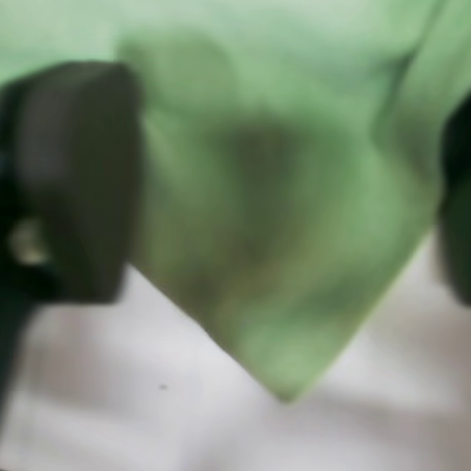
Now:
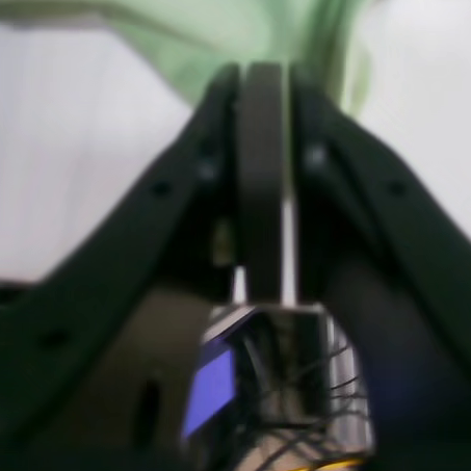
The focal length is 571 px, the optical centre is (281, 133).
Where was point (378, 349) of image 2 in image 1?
on the gripper
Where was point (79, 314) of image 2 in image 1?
on the gripper
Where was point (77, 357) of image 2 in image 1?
on the gripper
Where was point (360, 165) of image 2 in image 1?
on the gripper
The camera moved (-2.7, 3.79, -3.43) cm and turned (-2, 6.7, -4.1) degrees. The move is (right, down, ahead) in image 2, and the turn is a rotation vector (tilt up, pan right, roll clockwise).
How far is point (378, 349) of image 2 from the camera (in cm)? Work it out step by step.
Same point in image 1: it moves with the camera, so can't triangulate
Depth by eye ≈ 7.8 cm
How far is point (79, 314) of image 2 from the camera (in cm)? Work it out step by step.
Same point in image 1: it moves with the camera, so can't triangulate
Depth by eye ≈ 6.2 cm
